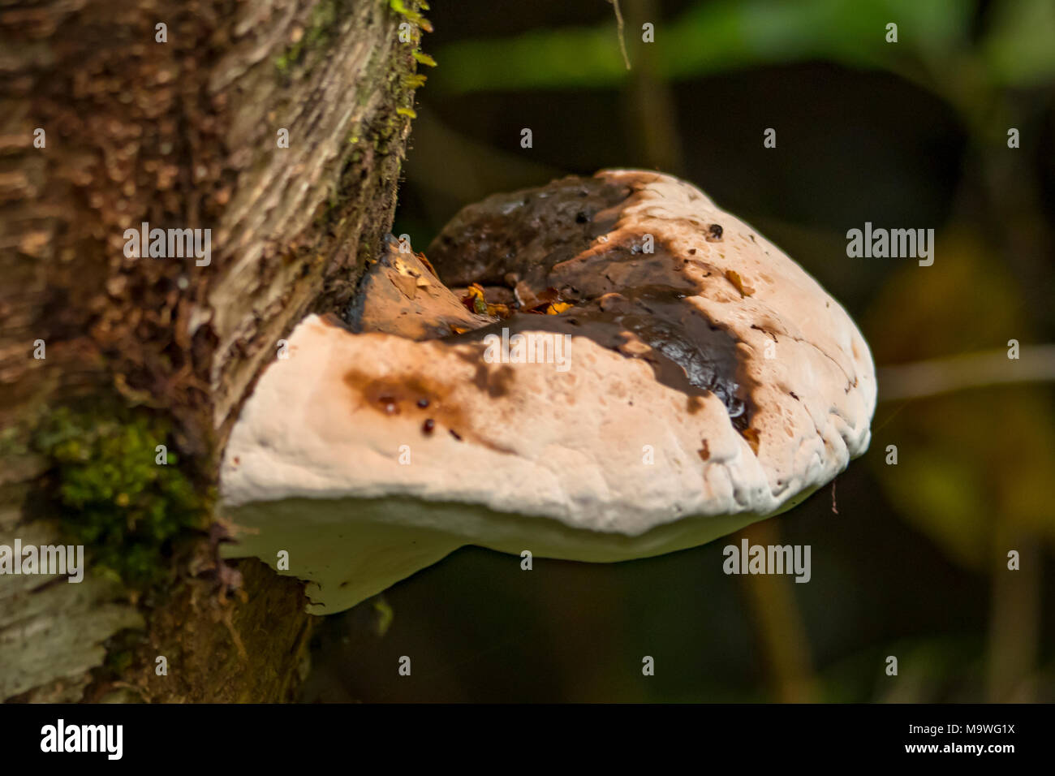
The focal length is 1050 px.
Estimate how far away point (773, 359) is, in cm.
33.6
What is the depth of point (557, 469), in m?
0.283
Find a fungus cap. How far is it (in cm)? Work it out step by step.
Pixel: (553, 397)
Opposite edges: (221, 476), (848, 318)
Span in the image = √((848 - 221)² + (476 - 318)²) = 647 px
Physical span ≈ 18.6 cm
Depth = focal length · physical span / span in the image = 1050 · 18.6 / 647 = 30.2 cm
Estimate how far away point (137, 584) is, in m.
0.295
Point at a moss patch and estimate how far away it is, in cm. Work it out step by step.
Pixel: (120, 490)
Opposite edges: (63, 407), (171, 566)
Span in the image = √((171 - 63)² + (566 - 407)²) = 192 px
Physical span ≈ 5.1 cm
Depth = focal length · physical span / span in the image = 1050 · 5.1 / 192 = 27.9 cm
